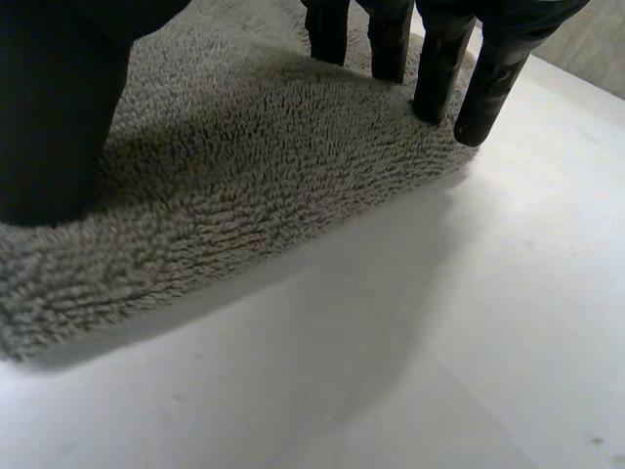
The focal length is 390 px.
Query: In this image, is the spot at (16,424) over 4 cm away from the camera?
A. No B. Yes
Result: B
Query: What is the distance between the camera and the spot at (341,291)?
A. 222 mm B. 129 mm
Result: B
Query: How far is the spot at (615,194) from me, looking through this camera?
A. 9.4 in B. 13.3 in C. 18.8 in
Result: A
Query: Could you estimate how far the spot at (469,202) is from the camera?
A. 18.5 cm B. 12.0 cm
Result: A
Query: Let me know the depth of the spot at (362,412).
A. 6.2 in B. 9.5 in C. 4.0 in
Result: C
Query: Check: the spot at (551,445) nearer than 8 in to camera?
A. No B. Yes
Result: B
